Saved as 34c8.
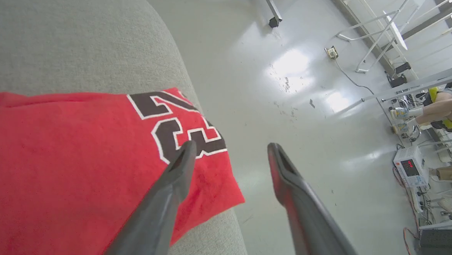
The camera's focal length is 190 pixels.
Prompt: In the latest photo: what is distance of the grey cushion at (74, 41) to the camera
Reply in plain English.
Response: That's 7.5 in.

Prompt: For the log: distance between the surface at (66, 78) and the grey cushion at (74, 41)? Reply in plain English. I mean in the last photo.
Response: That's roughly 1.9 in.

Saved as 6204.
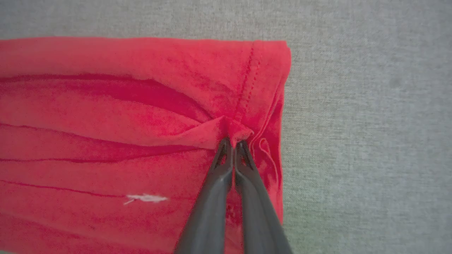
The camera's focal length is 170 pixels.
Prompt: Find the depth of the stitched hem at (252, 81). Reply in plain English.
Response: The depth is 3.7 in.

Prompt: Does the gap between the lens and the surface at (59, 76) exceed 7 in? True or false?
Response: False

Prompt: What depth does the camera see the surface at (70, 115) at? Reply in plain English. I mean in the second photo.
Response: Estimated at 4.0 in.

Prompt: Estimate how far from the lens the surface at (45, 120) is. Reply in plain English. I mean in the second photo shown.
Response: About 4.0 in from the camera.

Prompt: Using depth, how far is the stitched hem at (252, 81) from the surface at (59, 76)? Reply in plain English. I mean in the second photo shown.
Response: roughly 4.7 in

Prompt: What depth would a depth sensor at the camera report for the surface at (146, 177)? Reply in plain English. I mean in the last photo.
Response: I'd say 3.9 in.

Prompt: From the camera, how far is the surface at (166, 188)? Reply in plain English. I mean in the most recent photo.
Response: Estimated at 3.9 in.

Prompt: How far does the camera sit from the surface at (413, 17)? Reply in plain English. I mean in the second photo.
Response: That's 4.1 in.

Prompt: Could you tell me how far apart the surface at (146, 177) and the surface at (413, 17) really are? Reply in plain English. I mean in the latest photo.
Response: That's roughly 7.6 in.

